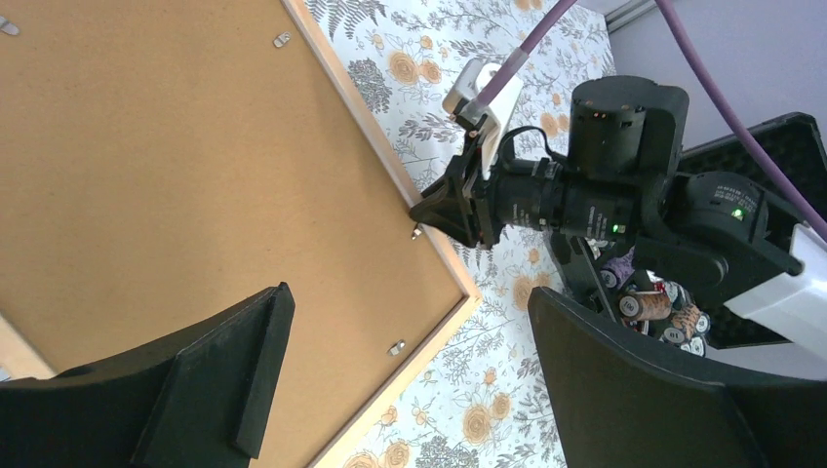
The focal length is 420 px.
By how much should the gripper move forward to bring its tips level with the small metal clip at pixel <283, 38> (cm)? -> Ignoring sideways offset, the small metal clip at pixel <283, 38> is ahead of the fingertips along the gripper's pointing direction by 32.0 cm.
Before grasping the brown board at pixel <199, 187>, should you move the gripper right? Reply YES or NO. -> NO.
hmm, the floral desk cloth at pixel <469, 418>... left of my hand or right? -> The side of the gripper that the floral desk cloth at pixel <469, 418> is on is the right.
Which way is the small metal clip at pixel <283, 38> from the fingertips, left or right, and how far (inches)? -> The left/right gap between the gripper fingers and the small metal clip at pixel <283, 38> measures 4.9 in to the left.
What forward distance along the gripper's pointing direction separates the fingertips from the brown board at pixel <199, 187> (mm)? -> The gripper's remaining advance to be level with the brown board at pixel <199, 187> is 167 mm.
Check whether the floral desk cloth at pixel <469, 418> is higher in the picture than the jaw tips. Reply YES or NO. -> NO.
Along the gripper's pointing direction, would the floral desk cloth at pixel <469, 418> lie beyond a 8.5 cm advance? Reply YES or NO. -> NO.
